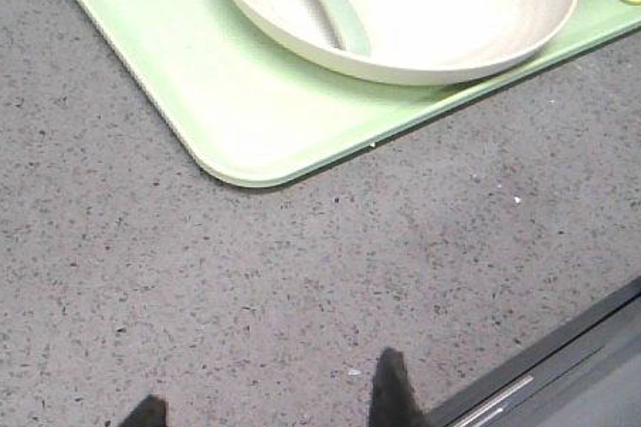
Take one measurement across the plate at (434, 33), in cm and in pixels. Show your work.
Actual size ~ 16.1 cm
Edge pixels: (267, 34), (555, 34)
Size in the image = 555 - 267 = 288 px
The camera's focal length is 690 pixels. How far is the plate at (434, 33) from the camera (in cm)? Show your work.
Distance from the camera = focal length * actual size / size in the image = 690 * 16.1 / 288 = 38.6 cm
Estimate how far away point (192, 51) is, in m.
0.392
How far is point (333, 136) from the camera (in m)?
0.369
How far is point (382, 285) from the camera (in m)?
0.326
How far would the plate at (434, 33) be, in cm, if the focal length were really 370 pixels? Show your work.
Distance from the camera = focal length * actual size / size in the image = 370 * 16.1 / 288 = 20.7 cm
